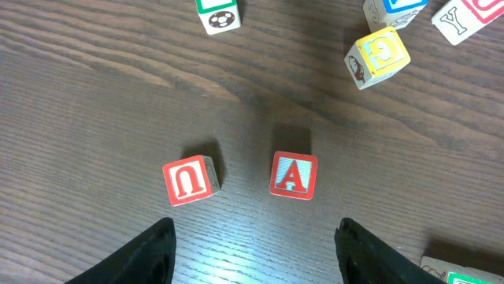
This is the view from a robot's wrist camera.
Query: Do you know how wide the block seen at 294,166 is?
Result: Approximately 29 mm.
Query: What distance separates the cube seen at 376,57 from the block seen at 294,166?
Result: About 96 mm apart.
